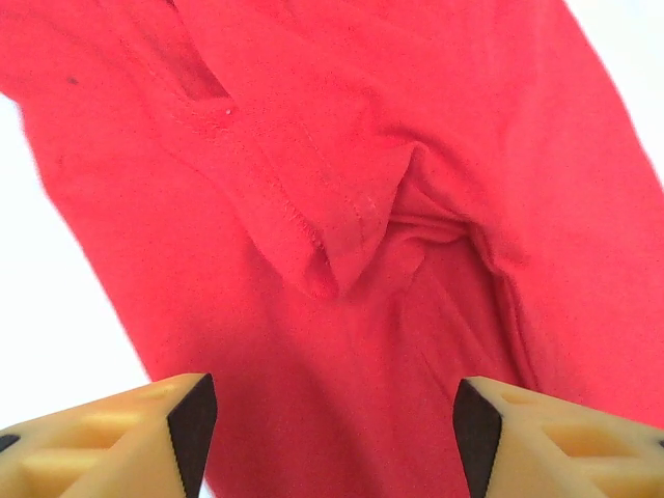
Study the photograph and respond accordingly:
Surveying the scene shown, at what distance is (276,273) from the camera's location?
0.483 feet

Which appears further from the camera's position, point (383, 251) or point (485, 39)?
point (485, 39)

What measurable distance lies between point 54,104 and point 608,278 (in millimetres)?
239

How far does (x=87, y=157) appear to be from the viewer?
134mm

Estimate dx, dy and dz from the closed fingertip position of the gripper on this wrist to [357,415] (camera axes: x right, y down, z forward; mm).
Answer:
(9, 27, 55)

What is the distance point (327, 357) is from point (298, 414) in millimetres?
22

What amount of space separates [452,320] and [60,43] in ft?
0.575

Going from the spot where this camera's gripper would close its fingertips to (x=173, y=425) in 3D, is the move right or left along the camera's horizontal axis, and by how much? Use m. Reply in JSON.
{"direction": "left", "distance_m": 0.029}

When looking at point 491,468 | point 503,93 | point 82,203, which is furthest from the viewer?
point 503,93

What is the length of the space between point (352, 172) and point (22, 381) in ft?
0.402

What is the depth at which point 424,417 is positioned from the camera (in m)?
0.155

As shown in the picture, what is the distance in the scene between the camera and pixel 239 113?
134 mm

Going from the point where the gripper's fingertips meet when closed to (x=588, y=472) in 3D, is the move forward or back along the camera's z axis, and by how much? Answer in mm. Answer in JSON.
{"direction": "back", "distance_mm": 37}

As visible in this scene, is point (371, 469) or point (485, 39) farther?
point (485, 39)

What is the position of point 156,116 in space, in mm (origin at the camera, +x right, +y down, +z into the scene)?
(-59, -45, 138)

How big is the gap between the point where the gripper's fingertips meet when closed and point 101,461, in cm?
5.0

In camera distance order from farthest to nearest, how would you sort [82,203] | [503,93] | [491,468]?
1. [503,93]
2. [82,203]
3. [491,468]

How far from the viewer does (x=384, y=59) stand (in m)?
0.157

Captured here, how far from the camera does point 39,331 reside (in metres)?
0.127

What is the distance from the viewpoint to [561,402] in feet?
0.252

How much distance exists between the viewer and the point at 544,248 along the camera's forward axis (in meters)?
0.179

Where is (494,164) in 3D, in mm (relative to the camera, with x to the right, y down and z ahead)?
(64, -33, 158)

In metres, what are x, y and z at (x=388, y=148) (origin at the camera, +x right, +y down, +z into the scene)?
(0.021, -0.036, 0.145)

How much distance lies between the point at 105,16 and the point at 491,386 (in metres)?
0.169

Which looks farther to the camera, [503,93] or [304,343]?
[503,93]

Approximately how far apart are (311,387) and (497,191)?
0.100 metres

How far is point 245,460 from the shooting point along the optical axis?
13.5 cm
